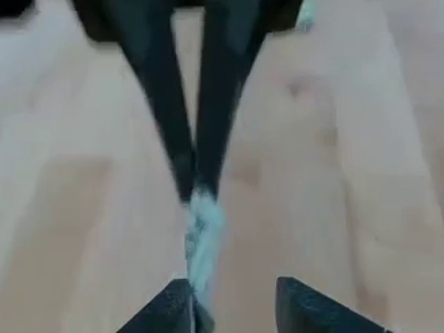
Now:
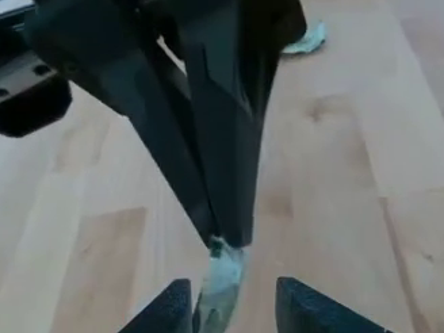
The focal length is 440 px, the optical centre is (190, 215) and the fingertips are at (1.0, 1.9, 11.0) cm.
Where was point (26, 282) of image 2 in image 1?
out of view
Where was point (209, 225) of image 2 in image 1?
[189, 173]
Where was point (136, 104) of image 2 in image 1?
[141, 35]
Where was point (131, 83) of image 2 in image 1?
[142, 11]
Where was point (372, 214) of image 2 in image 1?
[334, 193]
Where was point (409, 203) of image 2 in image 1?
[368, 186]
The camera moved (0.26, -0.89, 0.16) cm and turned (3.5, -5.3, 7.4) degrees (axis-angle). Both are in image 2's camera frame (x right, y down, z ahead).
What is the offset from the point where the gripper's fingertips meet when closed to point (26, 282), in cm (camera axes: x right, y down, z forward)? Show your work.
Match in image 1: out of view, so can't triangulate
Depth ~ 27.2 cm
Right of the camera = (x - centre x) * depth / focal length = (26 - 190) * 27.2 / 440 = -10.1 cm
Down from the camera = (y - centre y) * depth / focal length = (282 - 215) * 27.2 / 440 = 4.1 cm
From the fingertips = (right, down, depth) - fingertips = (-10.1, 4.1, 27.2) - (1.0, 1.9, 11.0) = (-11.1, 2.2, 16.2) cm
Between the fingers? no
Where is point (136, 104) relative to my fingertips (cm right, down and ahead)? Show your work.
Match in image 1: (141, 35)
Lens distortion: small
Without the rotation = (141, 35) rotated by (-3.5, 5.3, -7.4) degrees = (162, 72)
Disparity in y = 72 - 104 = -32 px
Pixels from centre = 72 - 215 = -143 px
Depth = (focal length * move down - pixels from centre * move ahead) / disparity = (440 * (-0.89) - (-143) * 0.16) / (-32) = (-391.6 - (-22.88)) / (-32) = -368.72 / (-32) = 11.5 cm
Right of the camera = (x - centre x) * depth / focal length = (136 - 190) * 11.5 / 440 = -1.4 cm
Down from the camera = (y - centre y) * depth / focal length = (104 - 215) * 11.5 / 440 = -2.9 cm
From the fingertips = (right, down, depth) - fingertips = (-1.4, -2.9, 11.5) - (1.0, 1.9, 11.0) = (-2.4, -4.8, 0.5) cm
Between the fingers? no
